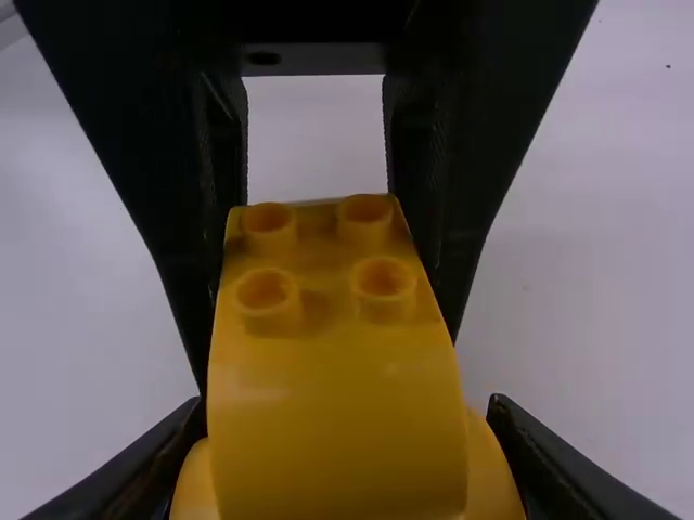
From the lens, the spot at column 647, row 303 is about 13.4 cm away.
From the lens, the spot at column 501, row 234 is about 16.1 cm away.
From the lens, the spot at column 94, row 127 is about 5.9 cm away.
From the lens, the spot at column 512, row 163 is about 6.9 cm away.
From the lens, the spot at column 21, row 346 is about 13.1 cm away.
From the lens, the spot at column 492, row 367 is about 12.0 cm away.
